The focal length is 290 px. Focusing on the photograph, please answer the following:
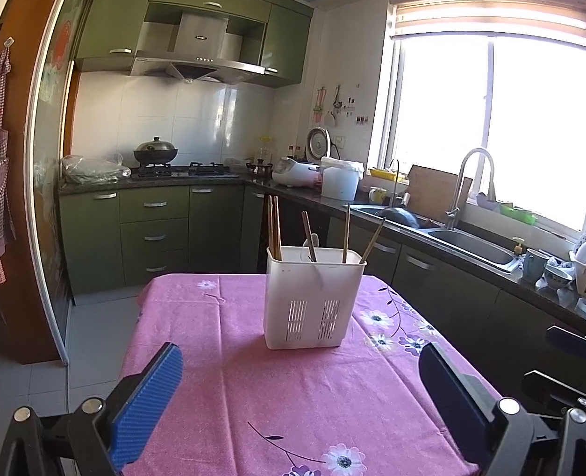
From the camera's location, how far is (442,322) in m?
0.873

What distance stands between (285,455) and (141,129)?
90.89 inches

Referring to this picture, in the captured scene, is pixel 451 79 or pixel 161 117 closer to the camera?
pixel 451 79

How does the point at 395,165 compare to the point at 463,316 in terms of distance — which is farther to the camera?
the point at 395,165

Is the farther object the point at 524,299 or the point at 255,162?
the point at 255,162

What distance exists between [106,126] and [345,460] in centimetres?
236.7

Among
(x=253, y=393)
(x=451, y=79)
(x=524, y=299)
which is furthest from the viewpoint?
(x=451, y=79)

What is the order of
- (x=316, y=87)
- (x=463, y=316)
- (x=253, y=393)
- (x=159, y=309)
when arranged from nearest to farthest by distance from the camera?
1. (x=253, y=393)
2. (x=159, y=309)
3. (x=463, y=316)
4. (x=316, y=87)

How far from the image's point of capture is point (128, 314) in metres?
1.563

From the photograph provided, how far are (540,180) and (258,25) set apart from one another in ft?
7.283

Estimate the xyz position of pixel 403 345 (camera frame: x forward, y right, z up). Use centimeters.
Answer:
(48.4, 20.8, -19.9)

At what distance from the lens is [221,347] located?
42.7cm

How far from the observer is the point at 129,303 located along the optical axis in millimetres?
1670

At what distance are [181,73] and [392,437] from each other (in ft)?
7.534

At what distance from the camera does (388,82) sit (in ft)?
5.570

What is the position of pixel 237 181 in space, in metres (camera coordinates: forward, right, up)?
(1.963, -0.385, 0.402)

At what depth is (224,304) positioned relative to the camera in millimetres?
557

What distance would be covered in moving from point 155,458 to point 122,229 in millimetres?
1684

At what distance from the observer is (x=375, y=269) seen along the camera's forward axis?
1.124m

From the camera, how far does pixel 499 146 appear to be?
3.935 feet

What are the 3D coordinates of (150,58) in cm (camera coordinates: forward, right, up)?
(140.9, -90.6, 117.3)

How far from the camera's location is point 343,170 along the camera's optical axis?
150.8cm

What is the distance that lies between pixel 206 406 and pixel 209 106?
2.385m
